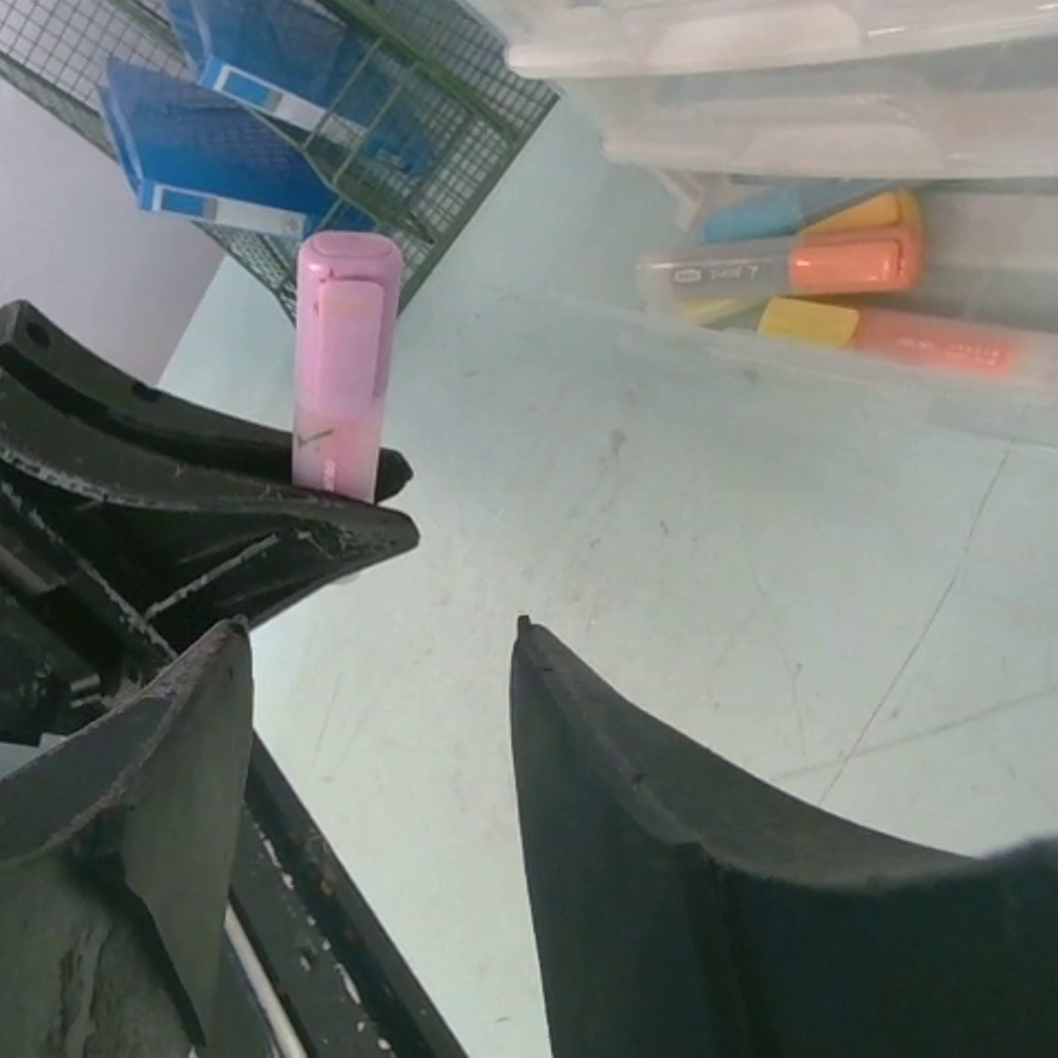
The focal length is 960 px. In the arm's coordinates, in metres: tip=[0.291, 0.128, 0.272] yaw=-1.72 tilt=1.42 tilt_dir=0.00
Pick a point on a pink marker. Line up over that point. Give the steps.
Pink marker: at (346, 260)
Spot straight below the gripper: (944, 830)
Offset right in the image ≈ -0.022 m
Offset up in the image ≈ 0.097 m
Image right, in the arm's axes = (cos(yaw), sin(yaw)) = (cos(-1.72), sin(-1.72)) = (-0.149, -0.989)
Image up, in the arm's axes = (-sin(yaw), cos(yaw)) = (0.989, -0.149)
Move = offset right × image right + offset up × image up = -0.022 × (-0.149, -0.989) + 0.097 × (0.989, -0.149) = (0.099, 0.007) m
Goal = tip + move = (0.291, 0.128) + (0.099, 0.007) = (0.390, 0.135) m
Length of the move = √(0.099² + 0.007²) = 0.099 m
Lined up to begin with (within 0.02 m)? 0.099 ≥ 0.02, so no
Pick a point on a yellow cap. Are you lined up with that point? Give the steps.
Yellow cap: at (795, 317)
Spot straight below the gripper: (944, 830)
Offset right in the image ≈ 0.001 m
Offset up in the image ≈ 0.196 m
Image right, in the arm's axes = (cos(yaw), sin(yaw)) = (cos(-1.72), sin(-1.72)) = (-0.149, -0.989)
Image up, in the arm's axes = (-sin(yaw), cos(yaw)) = (0.989, -0.149)
Move = offset right × image right + offset up × image up = 0.001 × (-0.149, -0.989) + 0.196 × (0.989, -0.149) = (0.194, -0.030) m
Goal = tip + move = (0.291, 0.128) + (0.194, -0.030) = (0.485, 0.098) m
Length of the move = √(0.194² + (-0.030)²) = 0.196 m
Lined up (within 0.02 m)? 0.196 ≥ 0.02, so no
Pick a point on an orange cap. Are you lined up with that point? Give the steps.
Orange cap: at (848, 262)
Spot straight below the gripper: (944, 830)
Offset right in the image ≈ 0.028 m (measured in the arm's xy plane; from this camera angle, the point appears left of the landing spot)
Offset up in the image ≈ 0.201 m
Image right, in the arm's axes = (cos(yaw), sin(yaw)) = (cos(-1.72), sin(-1.72)) = (-0.149, -0.989)
Image up, in the arm's axes = (-sin(yaw), cos(yaw)) = (0.989, -0.149)
Move = offset right × image right + offset up × image up = 0.028 × (-0.149, -0.989) + 0.201 × (0.989, -0.149) = (0.195, -0.058) m
Goal = tip + move = (0.291, 0.128) + (0.195, -0.058) = (0.486, 0.070) m
Length of the move = √(0.195² + (-0.058)²) = 0.203 m
Lined up (within 0.02 m)? 0.203 ≥ 0.02, so no
